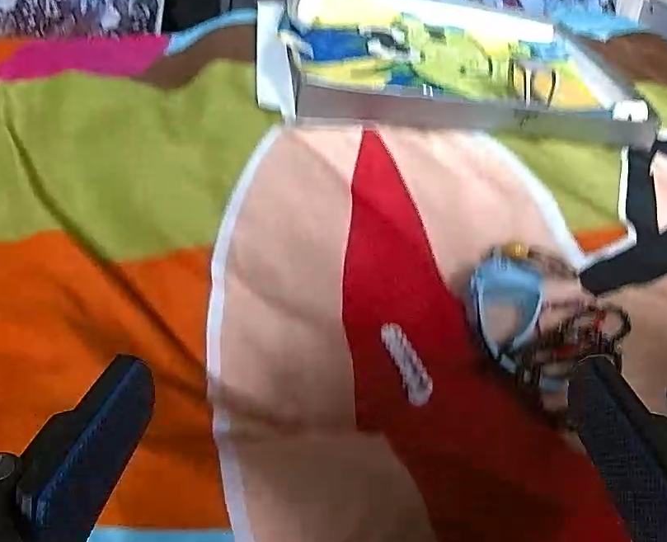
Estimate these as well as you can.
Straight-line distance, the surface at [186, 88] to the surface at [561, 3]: 37.9 inches.
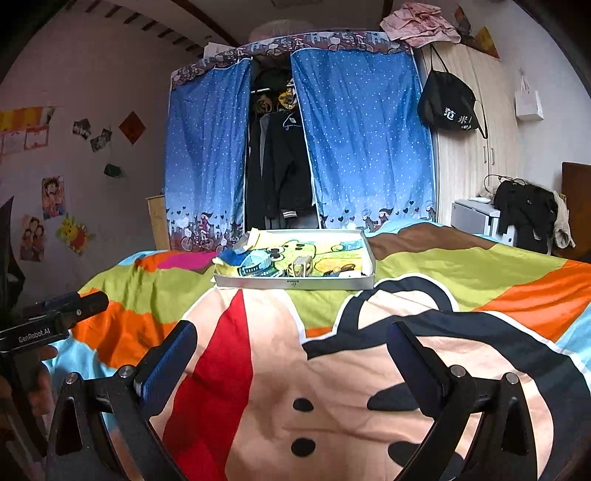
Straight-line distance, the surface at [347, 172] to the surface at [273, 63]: 32.5 inches.
